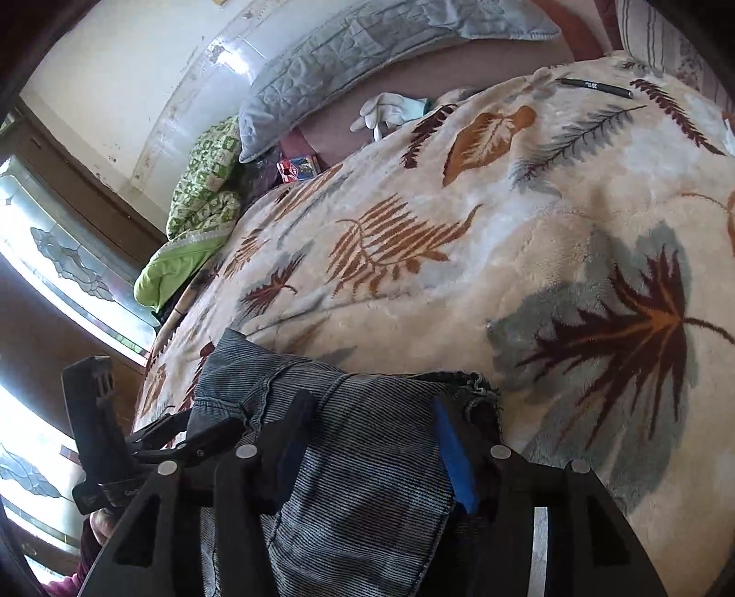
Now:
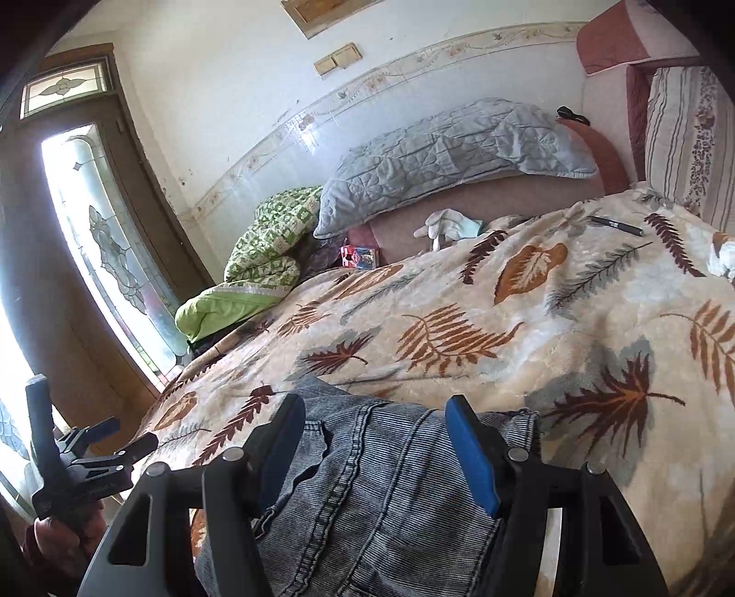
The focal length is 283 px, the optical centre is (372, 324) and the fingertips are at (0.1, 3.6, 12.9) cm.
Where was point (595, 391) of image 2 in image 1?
[603, 314]
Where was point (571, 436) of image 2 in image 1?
[567, 398]
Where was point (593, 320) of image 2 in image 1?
[586, 194]
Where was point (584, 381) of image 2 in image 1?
[584, 297]
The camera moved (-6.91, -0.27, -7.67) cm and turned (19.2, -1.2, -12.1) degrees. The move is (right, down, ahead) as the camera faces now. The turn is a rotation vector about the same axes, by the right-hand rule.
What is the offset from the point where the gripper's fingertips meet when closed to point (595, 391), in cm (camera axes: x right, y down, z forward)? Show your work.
In image 1: (603, 314)
Lens distortion: too large to triangulate
Estimated depth ≈ 16.6 cm
Right of the camera ≈ 17.4 cm
Down from the camera ≈ 5.3 cm
Offset = (right, down, depth) − fingertips = (17.4, 5.3, 16.6) − (0.1, 3.6, 12.9) = (17.3, 1.7, 3.7) cm
Between the fingers? no
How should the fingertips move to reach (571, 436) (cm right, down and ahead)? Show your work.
In image 1: (567, 398)
Lens distortion: too large to triangulate
Estimated depth ≈ 15.1 cm
Right of the camera ≈ 14.0 cm
Down from the camera ≈ 7.9 cm
Offset = (right, down, depth) − fingertips = (14.0, 7.9, 15.1) − (0.1, 3.6, 12.9) = (13.9, 4.3, 2.2) cm
Between the fingers? no
